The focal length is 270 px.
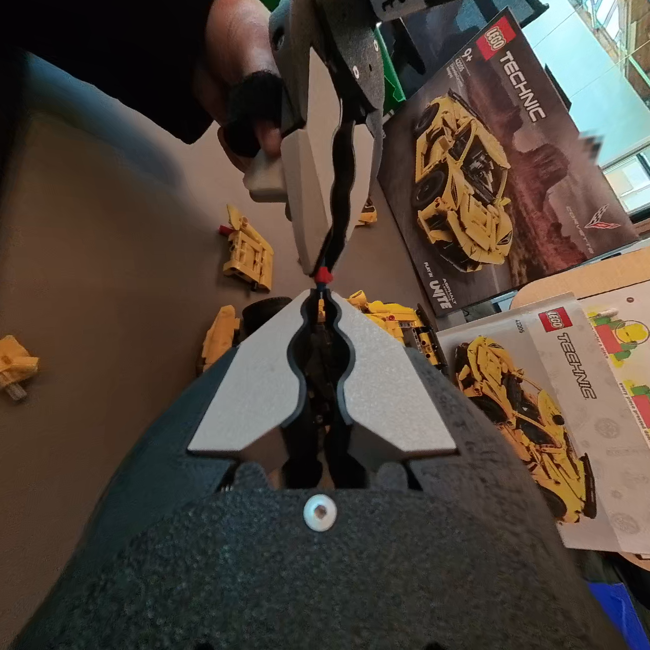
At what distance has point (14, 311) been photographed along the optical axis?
0.14m

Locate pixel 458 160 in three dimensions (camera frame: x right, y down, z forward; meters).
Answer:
(0.219, -0.269, 0.447)

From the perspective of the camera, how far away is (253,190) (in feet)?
0.51

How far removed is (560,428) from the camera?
312 mm

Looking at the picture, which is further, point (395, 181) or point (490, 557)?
point (395, 181)

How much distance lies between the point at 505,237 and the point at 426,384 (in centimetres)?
44.2

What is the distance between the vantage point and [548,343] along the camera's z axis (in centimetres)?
32.3

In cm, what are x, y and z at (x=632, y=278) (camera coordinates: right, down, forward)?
(37.8, -5.8, 33.6)

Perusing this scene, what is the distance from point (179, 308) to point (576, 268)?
474mm

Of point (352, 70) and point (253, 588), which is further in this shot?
point (352, 70)

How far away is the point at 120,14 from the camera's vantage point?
148 millimetres

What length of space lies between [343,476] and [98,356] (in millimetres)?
184

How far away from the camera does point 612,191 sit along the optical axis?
1.126 ft

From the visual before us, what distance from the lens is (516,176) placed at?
40.2 cm

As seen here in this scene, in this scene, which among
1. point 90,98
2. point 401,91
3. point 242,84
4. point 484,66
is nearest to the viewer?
point 242,84

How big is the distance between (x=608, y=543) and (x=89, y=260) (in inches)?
20.90

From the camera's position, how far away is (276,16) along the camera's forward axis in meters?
0.12
